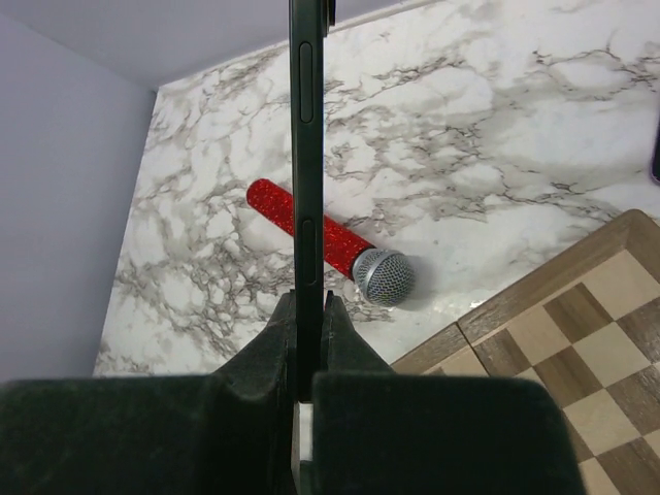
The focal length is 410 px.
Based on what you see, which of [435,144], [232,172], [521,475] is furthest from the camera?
[232,172]

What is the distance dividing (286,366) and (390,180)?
0.33m

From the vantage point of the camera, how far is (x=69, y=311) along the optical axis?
692 millimetres

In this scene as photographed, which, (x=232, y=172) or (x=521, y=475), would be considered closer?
(x=521, y=475)

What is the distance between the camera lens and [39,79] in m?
0.64

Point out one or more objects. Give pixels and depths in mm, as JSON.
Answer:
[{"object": "phone", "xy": [305, 154], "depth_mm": 97}]

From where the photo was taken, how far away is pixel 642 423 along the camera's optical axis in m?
0.24

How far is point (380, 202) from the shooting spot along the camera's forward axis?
407 millimetres

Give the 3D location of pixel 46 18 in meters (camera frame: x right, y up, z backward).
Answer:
(-0.427, 0.346, -0.598)

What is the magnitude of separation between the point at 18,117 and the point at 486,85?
679mm

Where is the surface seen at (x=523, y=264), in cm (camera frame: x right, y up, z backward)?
(15.0, -1.2, -31.7)

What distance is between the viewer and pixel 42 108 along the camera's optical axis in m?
0.64

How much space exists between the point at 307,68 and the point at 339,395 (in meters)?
0.08

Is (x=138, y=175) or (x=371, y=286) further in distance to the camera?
(x=138, y=175)

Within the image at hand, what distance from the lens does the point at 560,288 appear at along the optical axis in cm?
27.7

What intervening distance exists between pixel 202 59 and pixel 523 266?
1.891 ft

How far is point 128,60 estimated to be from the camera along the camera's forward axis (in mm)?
680

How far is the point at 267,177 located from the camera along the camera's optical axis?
1.689ft
